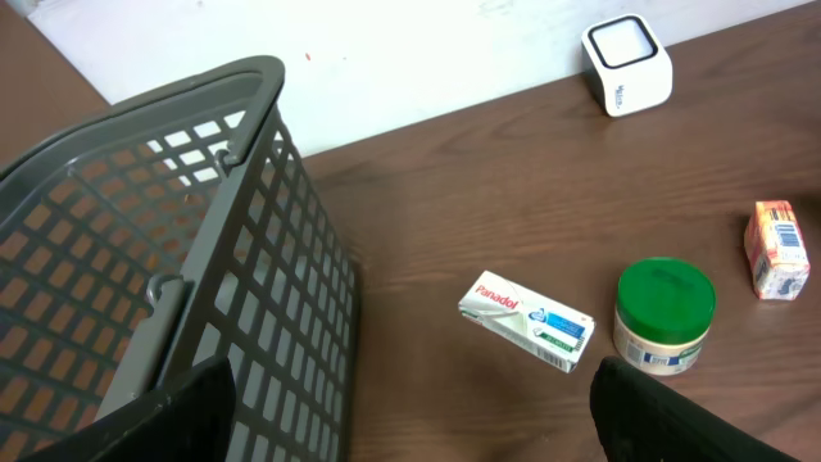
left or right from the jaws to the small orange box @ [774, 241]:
right
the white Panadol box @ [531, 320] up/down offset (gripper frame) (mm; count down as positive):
173
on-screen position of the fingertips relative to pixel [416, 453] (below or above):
above
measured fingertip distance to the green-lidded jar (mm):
283
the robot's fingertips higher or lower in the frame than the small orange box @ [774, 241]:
lower
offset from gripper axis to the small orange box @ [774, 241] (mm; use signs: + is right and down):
[302, 88]
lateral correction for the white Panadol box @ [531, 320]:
right
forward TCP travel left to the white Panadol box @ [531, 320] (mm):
241
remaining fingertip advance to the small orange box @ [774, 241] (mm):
236
